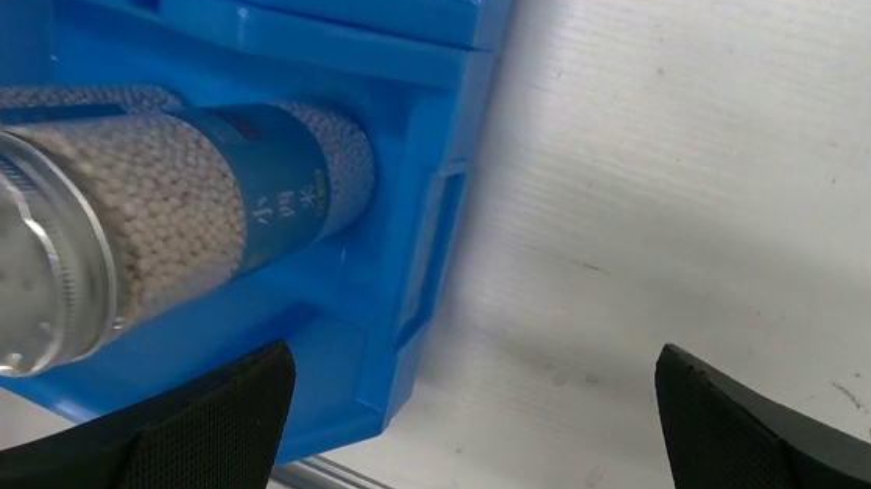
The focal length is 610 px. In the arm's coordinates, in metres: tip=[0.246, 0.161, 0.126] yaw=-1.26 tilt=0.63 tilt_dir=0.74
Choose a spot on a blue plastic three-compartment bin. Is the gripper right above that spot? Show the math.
Blue plastic three-compartment bin: pixel (368, 10)
Spot straight below the gripper: (565, 244)
Offset right in the picture ≈ -0.039 m
Offset up in the picture ≈ 0.081 m
Picture right, in the arm's axes = (cos(yaw), sin(yaw)) = (cos(-1.26), sin(-1.26)) = (0.306, -0.952)
Picture up, in the arm's axes = (-sin(yaw), cos(yaw)) = (0.952, 0.306)
Move = offset right · picture right + offset up · picture up = -0.039 · (0.306, -0.952) + 0.081 · (0.952, 0.306) = (0.065, 0.062) m
New position = tip + move = (0.246, 0.161) + (0.065, 0.062) = (0.311, 0.223) m
Length of the move = √(0.065² + 0.062²) = 0.090 m
Lined up (within 0.02 m)? 0.090 ≥ 0.02, so no
